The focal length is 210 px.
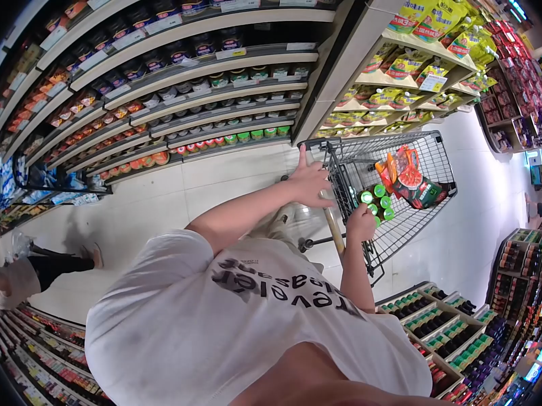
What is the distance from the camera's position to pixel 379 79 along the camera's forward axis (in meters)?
0.615

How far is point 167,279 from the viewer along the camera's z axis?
19.9 centimetres

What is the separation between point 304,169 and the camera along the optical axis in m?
0.543

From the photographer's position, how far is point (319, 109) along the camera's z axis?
34.09 inches

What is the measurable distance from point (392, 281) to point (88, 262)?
10.460ft

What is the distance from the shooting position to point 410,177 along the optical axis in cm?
91.6

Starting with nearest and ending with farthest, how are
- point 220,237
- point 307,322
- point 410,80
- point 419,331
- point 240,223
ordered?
point 307,322
point 220,237
point 240,223
point 410,80
point 419,331

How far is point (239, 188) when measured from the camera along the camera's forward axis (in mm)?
1437

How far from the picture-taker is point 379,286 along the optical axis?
1524mm

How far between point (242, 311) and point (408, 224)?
90.6cm

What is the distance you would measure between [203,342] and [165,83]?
0.706m

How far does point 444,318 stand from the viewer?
91.4cm

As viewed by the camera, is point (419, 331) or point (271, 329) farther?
point (419, 331)

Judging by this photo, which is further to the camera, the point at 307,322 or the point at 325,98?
the point at 325,98

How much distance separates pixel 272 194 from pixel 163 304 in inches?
14.25

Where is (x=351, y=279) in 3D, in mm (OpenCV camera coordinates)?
(210, 200, 494)

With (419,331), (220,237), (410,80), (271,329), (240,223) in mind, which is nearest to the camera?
(271,329)

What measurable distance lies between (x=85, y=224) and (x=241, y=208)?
1920 mm

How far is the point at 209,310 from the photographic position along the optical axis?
0.186 m

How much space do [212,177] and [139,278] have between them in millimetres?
1308

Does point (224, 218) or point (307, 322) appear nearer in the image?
point (307, 322)

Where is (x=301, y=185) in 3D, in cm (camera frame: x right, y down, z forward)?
(7.8, -4.5, 52.3)

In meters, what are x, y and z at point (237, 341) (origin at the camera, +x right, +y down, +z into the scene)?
(-0.033, 0.133, 0.166)
